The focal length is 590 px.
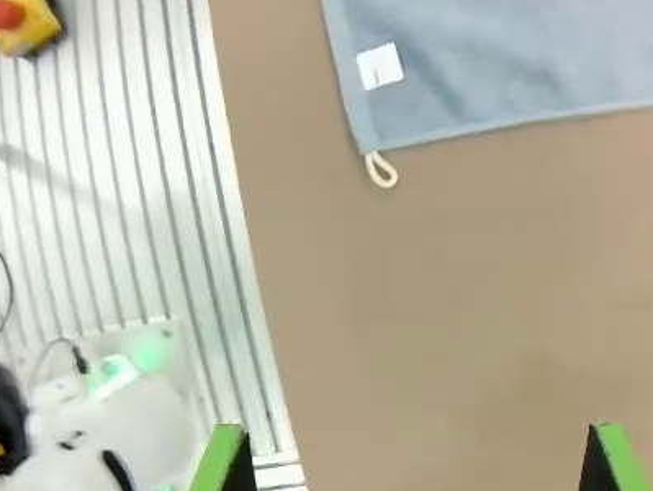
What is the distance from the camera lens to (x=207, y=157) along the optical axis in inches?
25.13

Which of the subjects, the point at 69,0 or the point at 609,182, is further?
the point at 69,0

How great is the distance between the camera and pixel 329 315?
503 millimetres

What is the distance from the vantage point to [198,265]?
0.65 metres

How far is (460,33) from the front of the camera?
1.543ft

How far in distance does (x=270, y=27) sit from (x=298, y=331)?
262 millimetres

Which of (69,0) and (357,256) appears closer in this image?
(357,256)

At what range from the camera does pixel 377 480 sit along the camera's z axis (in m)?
0.51

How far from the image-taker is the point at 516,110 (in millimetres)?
471

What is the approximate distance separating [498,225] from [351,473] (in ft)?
0.85

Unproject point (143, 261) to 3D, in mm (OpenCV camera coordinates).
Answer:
(-210, 16, 657)

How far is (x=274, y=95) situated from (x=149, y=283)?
285mm

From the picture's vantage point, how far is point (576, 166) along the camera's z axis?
471 millimetres

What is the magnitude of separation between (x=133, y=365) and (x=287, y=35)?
0.40 m

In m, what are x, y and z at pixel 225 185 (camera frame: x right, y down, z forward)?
(-0.111, -0.065, 0.638)

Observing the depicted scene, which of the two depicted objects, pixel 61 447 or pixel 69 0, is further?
pixel 69 0

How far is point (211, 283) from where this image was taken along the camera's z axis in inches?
25.57

